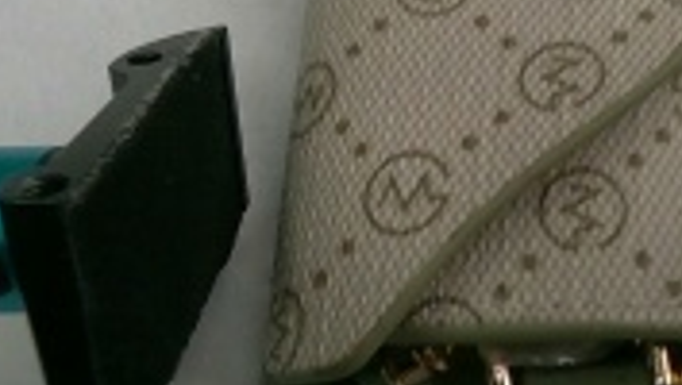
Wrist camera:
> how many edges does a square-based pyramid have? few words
Eight edges
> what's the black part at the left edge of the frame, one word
Gripper
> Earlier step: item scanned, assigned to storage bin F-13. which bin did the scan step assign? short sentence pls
The item was assigned to storage bin F-13.
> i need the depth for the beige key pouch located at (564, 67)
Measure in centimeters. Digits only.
7.7
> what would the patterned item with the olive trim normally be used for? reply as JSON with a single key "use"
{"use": "carrying small items such as keys"}
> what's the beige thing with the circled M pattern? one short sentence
It looks like a small pouch or wallet with a flap.
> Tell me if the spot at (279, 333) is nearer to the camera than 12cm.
yes
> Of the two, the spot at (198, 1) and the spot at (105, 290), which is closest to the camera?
spot at (105, 290)
